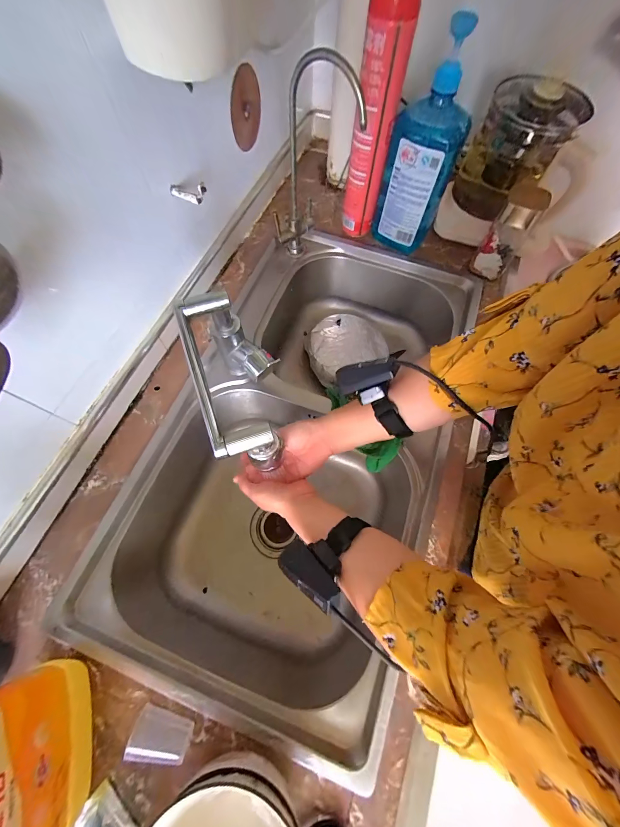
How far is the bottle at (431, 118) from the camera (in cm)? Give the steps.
Edges: (477, 16), (383, 245)
Real size ≈ 40.7 cm
Apparent size = √((477 - 383)² + (245 - 16)²) = 248 px
Focal length ≈ 300 px
Distance = focal length · real size / apparent size = 300 · 40.7 / 248 = 49.2 cm
